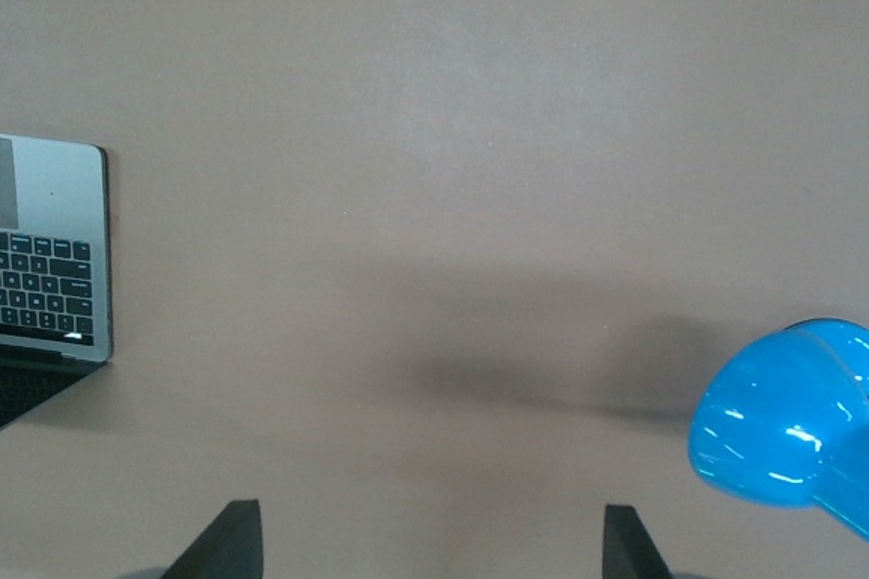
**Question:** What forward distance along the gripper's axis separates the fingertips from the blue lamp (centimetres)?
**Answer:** It's 15.2 cm.

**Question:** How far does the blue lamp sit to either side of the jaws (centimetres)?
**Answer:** Should be 18.5 cm to the right.

